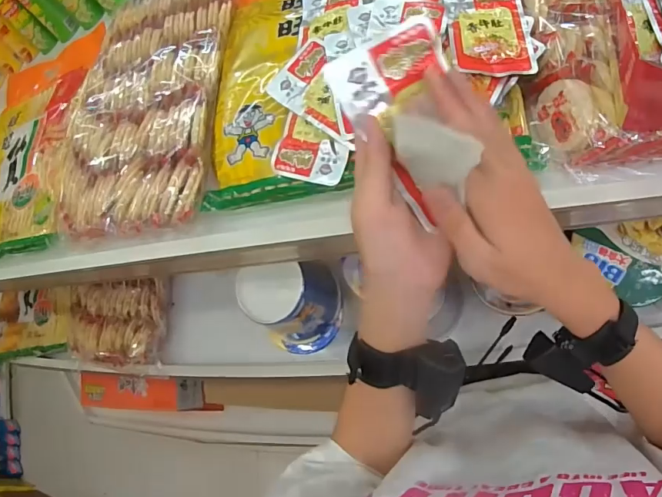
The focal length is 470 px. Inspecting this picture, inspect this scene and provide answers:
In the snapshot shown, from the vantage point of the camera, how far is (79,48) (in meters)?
0.764

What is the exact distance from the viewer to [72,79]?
76.5 cm

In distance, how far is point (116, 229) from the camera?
1.903 feet

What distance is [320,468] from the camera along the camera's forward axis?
388mm

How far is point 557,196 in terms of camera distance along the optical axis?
41.4cm

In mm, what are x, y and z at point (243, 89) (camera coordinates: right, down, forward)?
(-118, -195, 569)

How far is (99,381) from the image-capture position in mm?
1141

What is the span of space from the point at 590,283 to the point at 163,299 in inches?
30.41

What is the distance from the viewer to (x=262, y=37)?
58.4cm

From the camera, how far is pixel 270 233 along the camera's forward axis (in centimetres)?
50.2

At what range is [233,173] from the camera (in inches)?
21.23

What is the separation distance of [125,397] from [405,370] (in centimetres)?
103.2

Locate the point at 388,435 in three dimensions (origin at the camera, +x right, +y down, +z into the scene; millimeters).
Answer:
(45, 168, 402)

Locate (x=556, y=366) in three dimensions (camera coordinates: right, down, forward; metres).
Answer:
(0.189, 0.104, 0.363)
